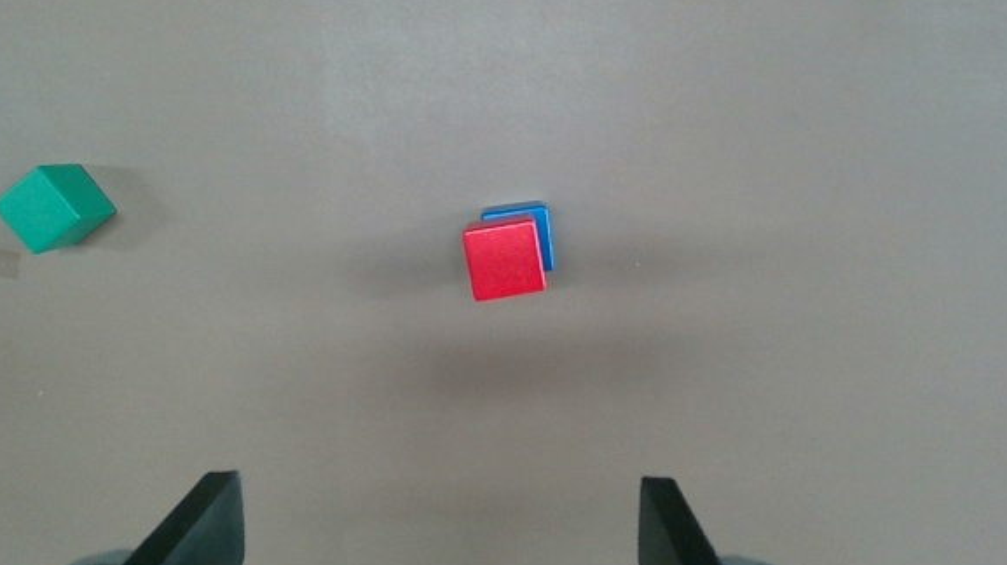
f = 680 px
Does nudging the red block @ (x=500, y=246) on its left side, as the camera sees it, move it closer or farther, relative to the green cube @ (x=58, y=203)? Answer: Farther
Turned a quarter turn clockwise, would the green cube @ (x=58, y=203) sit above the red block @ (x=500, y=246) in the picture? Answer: Yes
